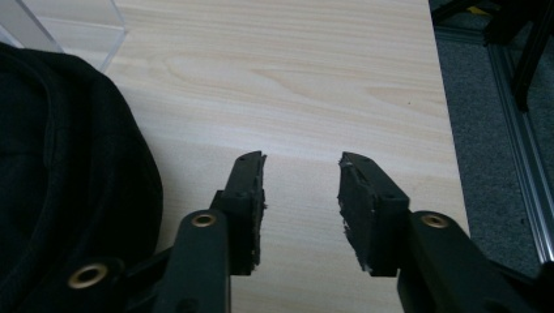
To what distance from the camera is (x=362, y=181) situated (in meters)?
0.08

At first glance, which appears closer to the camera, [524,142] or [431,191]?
[431,191]

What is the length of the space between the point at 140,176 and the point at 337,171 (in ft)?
0.38

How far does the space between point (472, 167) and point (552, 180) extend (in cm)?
24.8

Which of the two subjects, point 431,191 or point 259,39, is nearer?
point 431,191

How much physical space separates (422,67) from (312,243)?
167mm

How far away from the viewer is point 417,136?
0.19 m

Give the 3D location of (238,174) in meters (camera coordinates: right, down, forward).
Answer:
(-0.012, 0.006, 0.087)

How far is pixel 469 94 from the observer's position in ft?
3.65

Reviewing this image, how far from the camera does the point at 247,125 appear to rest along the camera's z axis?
19.6 cm

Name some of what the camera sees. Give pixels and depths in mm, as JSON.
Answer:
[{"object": "cap", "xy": [59, 189], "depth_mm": 97}, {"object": "metal rail", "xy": [521, 170], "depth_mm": 955}]

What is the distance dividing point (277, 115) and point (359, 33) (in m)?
0.11

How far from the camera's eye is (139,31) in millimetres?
239

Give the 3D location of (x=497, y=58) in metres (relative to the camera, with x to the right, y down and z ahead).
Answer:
(0.945, -0.421, 1.206)

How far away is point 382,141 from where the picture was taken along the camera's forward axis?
0.19 m

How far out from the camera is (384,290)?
0.486 feet

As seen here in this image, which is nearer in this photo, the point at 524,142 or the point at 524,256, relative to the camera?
the point at 524,256

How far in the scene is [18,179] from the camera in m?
0.11
